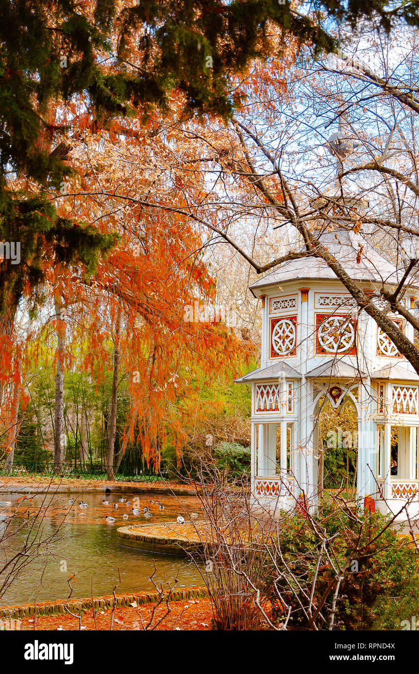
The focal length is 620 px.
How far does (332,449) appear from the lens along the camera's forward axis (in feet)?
53.1

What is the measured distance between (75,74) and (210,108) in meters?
0.96

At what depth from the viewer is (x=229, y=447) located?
1802 centimetres

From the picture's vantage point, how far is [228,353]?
30.1 feet

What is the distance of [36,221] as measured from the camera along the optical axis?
3.98m

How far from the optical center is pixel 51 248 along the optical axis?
4.25m

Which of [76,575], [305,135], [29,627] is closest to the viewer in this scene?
[29,627]

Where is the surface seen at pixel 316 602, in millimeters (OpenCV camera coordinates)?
(716, 1785, 4188)

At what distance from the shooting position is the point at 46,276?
532cm

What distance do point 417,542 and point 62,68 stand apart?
3.84 metres

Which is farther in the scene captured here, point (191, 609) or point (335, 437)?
point (335, 437)

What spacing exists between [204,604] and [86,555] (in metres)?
3.18

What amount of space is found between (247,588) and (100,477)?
56.6 ft

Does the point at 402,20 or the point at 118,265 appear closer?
the point at 402,20

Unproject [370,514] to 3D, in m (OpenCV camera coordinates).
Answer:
(0.99, 1.09, 3.84)

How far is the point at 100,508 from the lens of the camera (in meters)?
13.6

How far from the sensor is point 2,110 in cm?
374

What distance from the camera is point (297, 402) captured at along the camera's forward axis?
884 centimetres

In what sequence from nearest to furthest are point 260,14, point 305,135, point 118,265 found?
point 260,14 < point 305,135 < point 118,265

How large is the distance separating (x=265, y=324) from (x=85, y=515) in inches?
218

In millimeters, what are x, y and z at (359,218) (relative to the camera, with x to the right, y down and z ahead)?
(1142, -906, 4770)

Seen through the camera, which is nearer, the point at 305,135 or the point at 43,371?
the point at 305,135

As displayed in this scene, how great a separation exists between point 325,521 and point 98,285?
4.95m
